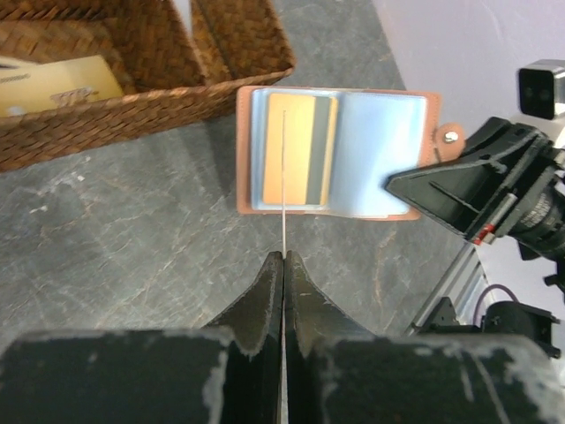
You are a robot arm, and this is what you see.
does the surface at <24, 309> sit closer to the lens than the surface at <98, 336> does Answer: no
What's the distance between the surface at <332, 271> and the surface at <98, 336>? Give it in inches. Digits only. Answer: 15.8
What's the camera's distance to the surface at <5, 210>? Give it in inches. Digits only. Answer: 8.9
